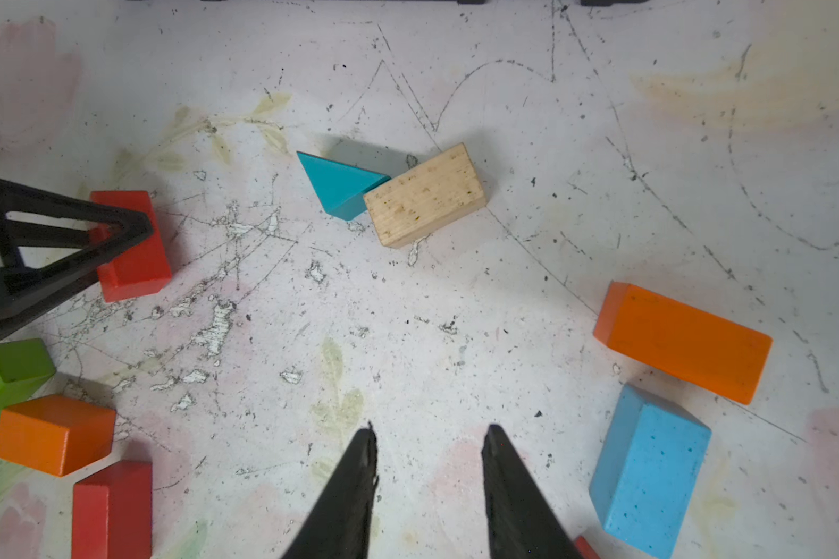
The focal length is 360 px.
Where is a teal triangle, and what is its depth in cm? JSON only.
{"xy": [342, 183], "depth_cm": 19.6}
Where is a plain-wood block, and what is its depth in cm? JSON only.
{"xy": [437, 192], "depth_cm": 18.6}
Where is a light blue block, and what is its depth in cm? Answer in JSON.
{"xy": [657, 440], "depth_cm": 15.9}
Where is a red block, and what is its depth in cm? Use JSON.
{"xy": [111, 511], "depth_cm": 21.6}
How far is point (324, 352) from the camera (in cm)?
22.4
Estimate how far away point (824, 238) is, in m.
0.175
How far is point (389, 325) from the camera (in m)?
0.216
